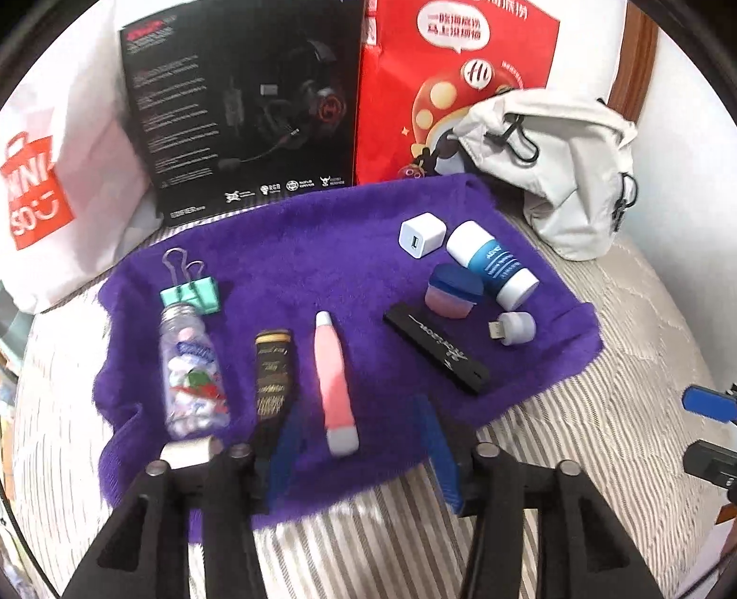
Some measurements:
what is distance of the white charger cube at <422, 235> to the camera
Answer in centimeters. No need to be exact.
22 cm
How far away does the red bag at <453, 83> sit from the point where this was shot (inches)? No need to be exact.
8 in
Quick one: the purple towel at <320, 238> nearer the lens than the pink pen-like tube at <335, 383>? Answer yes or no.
no
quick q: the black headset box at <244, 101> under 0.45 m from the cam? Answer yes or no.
yes
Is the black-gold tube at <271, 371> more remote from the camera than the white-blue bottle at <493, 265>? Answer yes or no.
no
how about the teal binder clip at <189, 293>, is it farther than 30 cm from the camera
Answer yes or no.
no
